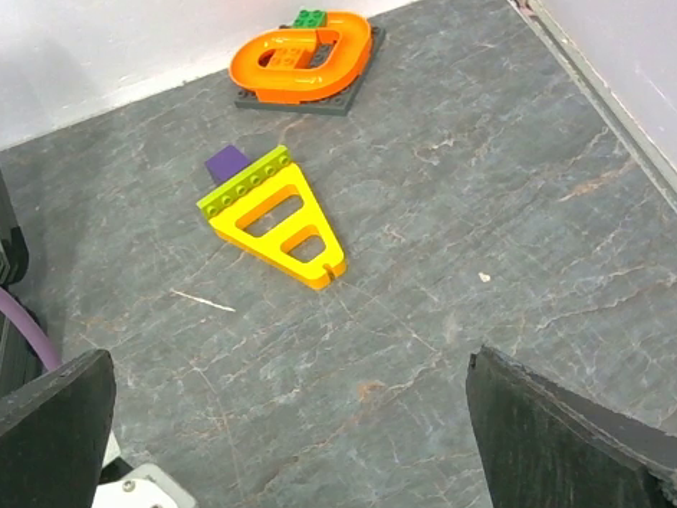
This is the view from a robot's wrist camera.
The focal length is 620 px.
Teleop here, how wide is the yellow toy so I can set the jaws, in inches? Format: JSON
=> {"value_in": 2.8}
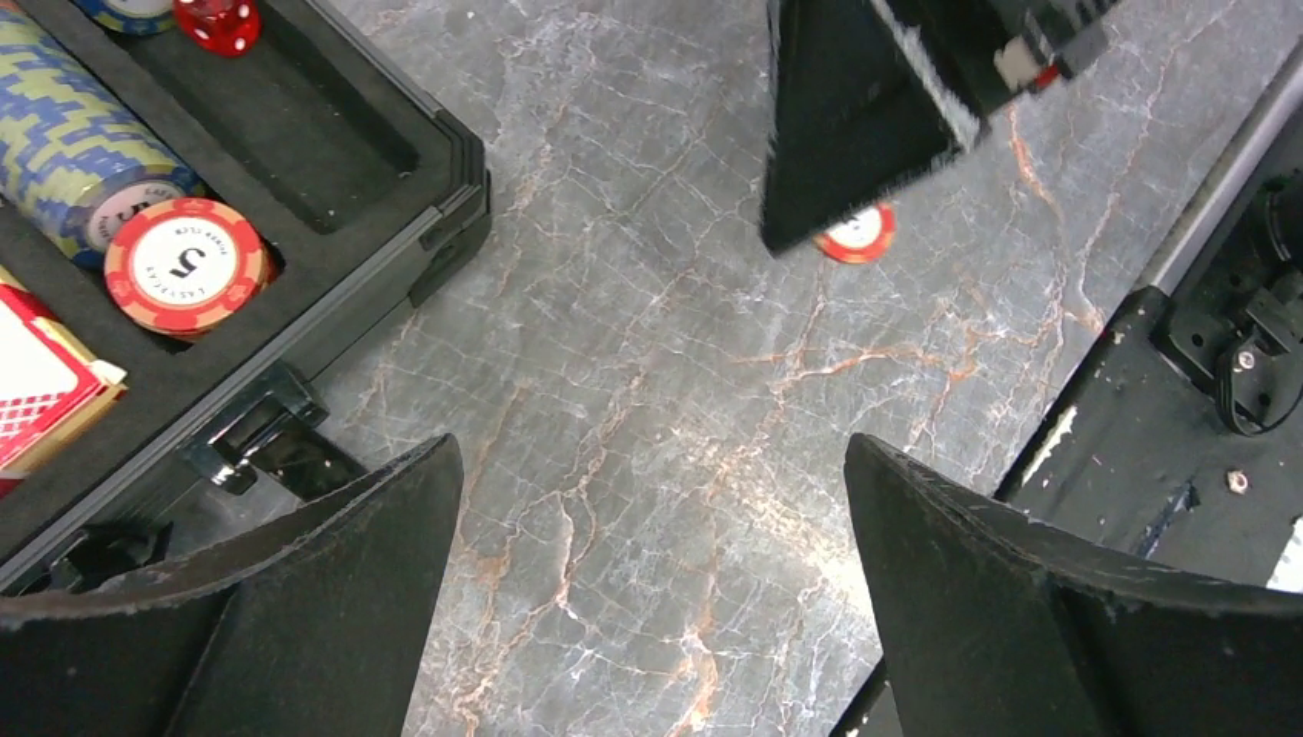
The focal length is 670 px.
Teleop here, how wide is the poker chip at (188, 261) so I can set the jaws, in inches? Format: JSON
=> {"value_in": 1.6}
